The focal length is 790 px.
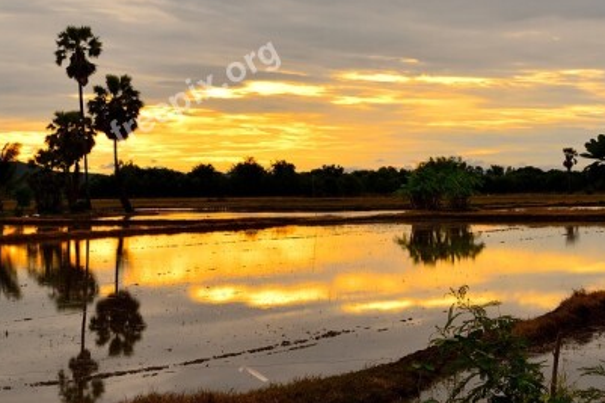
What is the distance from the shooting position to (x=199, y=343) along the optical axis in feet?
66.0

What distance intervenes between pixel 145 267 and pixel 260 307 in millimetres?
10518

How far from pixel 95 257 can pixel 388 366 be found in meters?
24.5

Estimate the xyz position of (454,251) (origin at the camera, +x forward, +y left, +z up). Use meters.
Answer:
(42.33, -7.84, -2.54)

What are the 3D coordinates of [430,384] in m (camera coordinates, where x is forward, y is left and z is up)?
(16.30, -2.51, -3.60)

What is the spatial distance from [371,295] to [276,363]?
10343 mm

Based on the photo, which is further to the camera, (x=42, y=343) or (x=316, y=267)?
(x=316, y=267)

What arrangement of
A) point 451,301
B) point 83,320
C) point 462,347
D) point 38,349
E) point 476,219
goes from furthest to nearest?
point 476,219
point 451,301
point 83,320
point 38,349
point 462,347

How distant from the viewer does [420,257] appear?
3947cm

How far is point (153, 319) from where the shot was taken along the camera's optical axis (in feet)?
76.1

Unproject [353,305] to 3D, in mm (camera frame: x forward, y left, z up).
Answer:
(25968, -1600, -3318)

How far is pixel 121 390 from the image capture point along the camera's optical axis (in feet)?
51.6

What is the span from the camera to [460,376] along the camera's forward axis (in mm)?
16749

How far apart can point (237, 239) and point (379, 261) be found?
13.7m

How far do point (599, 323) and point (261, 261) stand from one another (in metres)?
17.5

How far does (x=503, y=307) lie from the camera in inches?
1010

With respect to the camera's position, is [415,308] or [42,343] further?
[415,308]

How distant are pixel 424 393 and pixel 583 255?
2750cm

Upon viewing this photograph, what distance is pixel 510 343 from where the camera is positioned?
5.72 meters

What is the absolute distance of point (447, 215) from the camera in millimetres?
73310

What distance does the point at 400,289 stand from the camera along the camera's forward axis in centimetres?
2931

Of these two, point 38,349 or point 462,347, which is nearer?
point 462,347

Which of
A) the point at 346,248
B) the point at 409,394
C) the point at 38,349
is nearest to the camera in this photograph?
the point at 409,394
